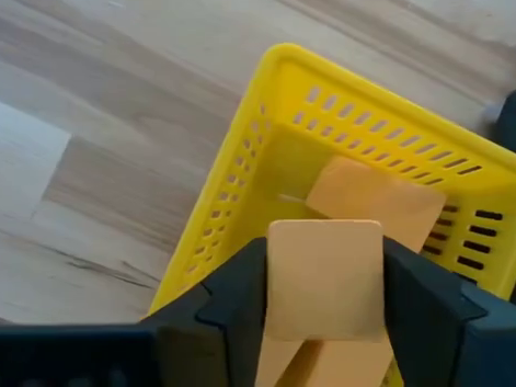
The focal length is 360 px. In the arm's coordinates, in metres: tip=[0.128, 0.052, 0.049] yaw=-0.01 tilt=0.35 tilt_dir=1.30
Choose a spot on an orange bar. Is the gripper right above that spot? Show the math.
Orange bar: at (324, 280)
Where the gripper would land: (324, 250)
Offset right in the picture ≈ -0.004 m
Offset up in the picture ≈ -0.003 m
Picture right, in the arm's axes = (cos(yaw), sin(yaw)) = (cos(-0.01), sin(-0.01)) = (1.000, -0.010)
Picture up, in the arm's axes = (-sin(yaw), cos(yaw)) = (0.010, 1.000)
Move = offset right × picture right + offset up × picture up = -0.004 × (1.000, -0.010) + (-0.003) × (0.010, 1.000) = (-0.004, -0.003) m
Goal = tip + move = (0.128, 0.052) + (-0.004, -0.003) = (0.124, 0.049) m
Length of the move = √((-0.004)² + (-0.003)²) = 0.005 m
Lined up (within 0.02 m)? 0.005 < 0.02, so yes
